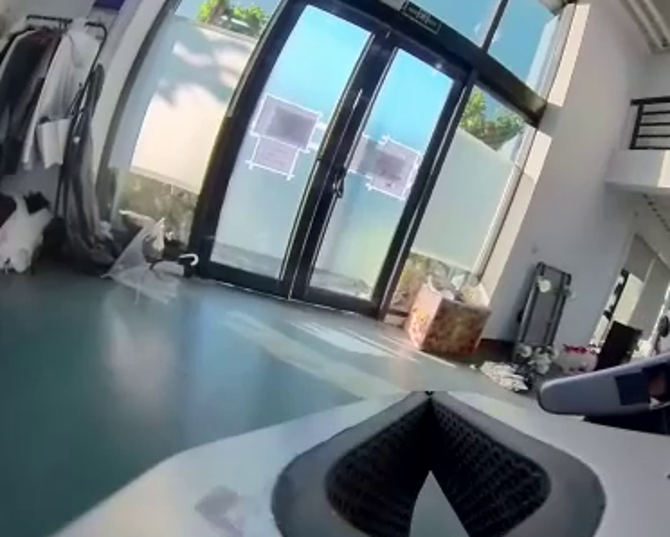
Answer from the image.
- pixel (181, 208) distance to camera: 2.05 metres
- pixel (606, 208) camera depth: 2.07 metres
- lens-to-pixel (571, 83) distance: 1.65 metres
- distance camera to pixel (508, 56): 1.84 metres
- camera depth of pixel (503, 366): 1.85 metres
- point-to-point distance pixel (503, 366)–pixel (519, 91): 2.58 metres
